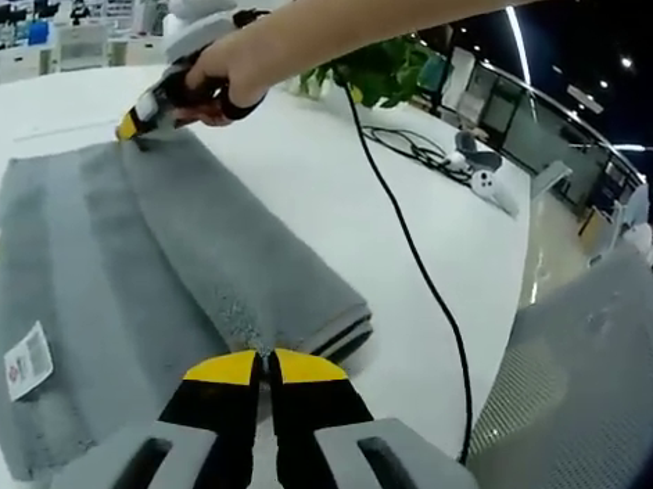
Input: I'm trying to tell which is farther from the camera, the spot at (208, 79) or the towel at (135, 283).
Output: The spot at (208, 79) is further away.
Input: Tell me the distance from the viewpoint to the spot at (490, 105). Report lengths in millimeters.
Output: That's 5213 mm.
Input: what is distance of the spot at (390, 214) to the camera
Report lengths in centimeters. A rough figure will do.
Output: The spot at (390, 214) sits about 37 cm away.
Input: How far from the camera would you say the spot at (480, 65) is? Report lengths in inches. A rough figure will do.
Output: Its depth is about 196 in.
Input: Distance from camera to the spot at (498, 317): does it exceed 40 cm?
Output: No.
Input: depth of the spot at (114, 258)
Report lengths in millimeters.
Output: Roughly 167 mm from the viewpoint.
